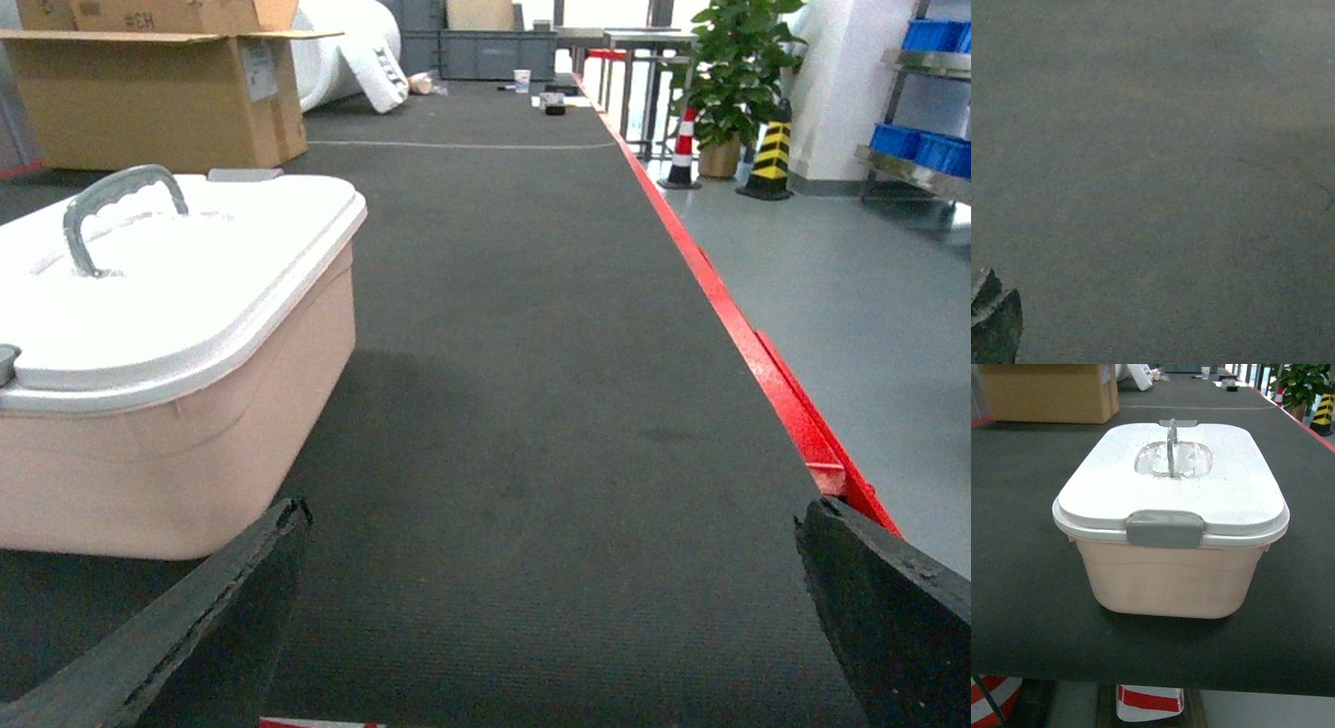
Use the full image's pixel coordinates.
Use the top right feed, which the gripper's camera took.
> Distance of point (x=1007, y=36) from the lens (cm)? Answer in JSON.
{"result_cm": 79.3}
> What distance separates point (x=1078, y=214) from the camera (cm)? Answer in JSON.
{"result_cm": 48.0}
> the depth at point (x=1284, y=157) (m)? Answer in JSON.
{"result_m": 0.536}
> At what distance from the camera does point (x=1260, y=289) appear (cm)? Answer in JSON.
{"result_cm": 40.5}
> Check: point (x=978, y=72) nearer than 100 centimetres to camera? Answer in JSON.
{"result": true}
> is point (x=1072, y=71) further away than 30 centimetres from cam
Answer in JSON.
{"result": true}
